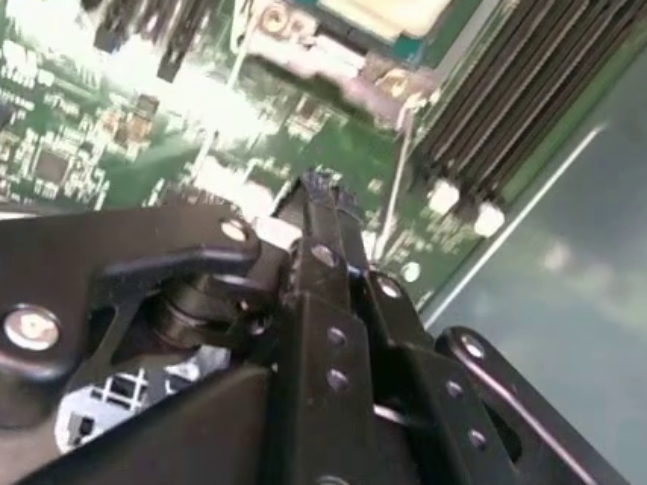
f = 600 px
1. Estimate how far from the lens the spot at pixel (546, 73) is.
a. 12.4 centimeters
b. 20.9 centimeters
b
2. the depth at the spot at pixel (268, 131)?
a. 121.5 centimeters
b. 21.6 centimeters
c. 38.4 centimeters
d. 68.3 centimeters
b
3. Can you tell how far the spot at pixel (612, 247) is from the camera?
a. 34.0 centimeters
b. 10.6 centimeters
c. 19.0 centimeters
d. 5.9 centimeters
c
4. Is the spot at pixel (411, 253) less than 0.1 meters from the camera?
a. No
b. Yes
a
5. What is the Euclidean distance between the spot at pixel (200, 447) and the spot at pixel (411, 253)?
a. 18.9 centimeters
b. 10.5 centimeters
a
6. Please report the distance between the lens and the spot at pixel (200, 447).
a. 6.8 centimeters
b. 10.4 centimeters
a
